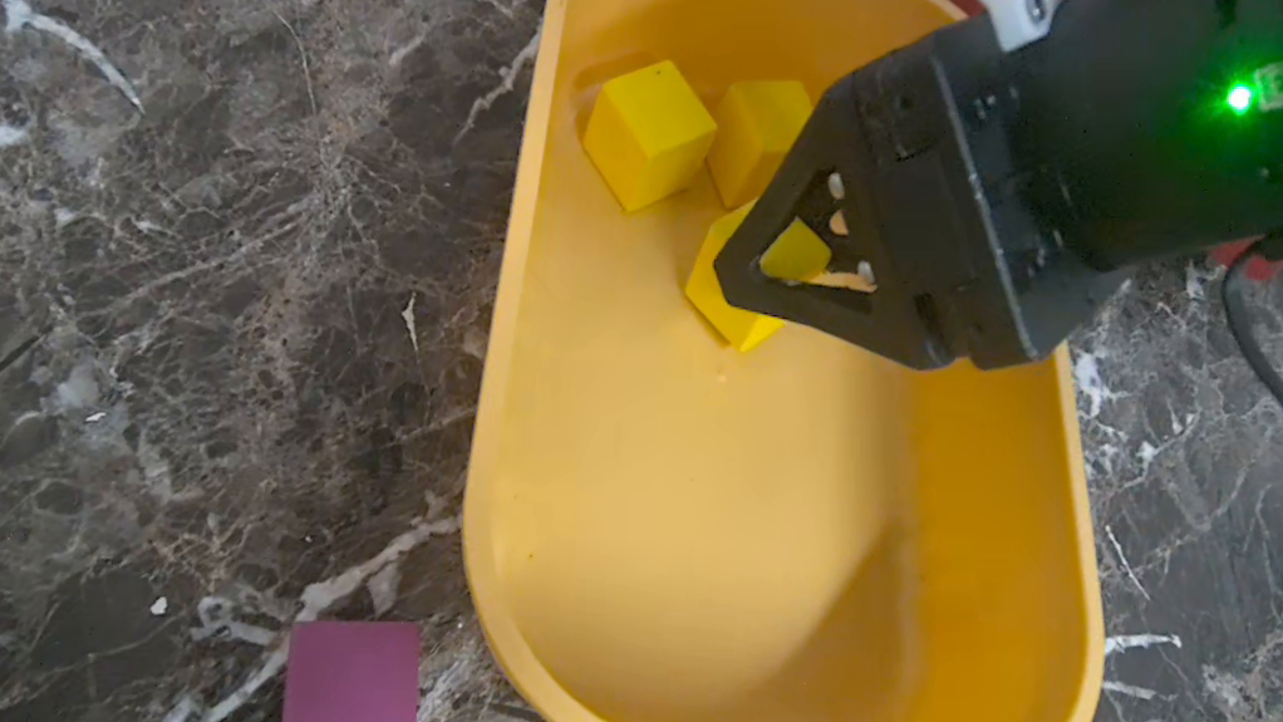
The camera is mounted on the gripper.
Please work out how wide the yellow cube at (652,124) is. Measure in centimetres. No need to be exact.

4 centimetres

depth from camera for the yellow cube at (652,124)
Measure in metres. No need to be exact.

0.28 metres

